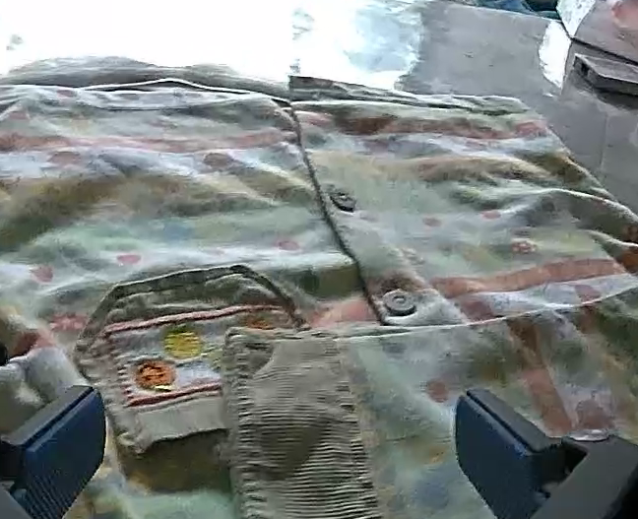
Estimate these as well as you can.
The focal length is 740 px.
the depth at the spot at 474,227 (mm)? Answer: Somewhere near 351 millimetres.
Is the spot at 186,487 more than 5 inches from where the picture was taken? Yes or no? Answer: Yes.
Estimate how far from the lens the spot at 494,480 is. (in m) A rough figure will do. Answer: 0.12 metres.
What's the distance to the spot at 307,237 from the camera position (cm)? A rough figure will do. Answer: That's 32 centimetres.
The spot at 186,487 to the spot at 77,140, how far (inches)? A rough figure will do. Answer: Just about 7 inches.
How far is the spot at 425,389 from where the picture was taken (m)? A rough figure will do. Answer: I'd say 0.24 metres.
